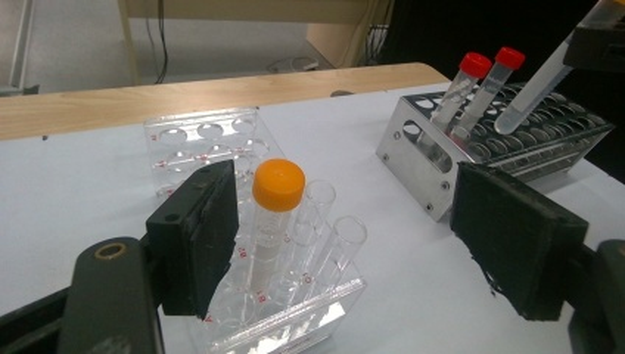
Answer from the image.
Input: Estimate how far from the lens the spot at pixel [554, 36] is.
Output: About 89.6 centimetres
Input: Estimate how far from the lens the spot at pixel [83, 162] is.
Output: About 26.4 centimetres
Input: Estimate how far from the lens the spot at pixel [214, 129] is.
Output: About 22.1 centimetres
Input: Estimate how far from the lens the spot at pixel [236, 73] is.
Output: About 175.0 centimetres
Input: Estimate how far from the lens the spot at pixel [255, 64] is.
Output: About 187.1 centimetres
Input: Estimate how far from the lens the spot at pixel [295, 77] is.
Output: About 48.0 centimetres
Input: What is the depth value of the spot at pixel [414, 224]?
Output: About 29.0 centimetres
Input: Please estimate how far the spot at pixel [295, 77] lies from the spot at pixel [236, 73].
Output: About 139.2 centimetres
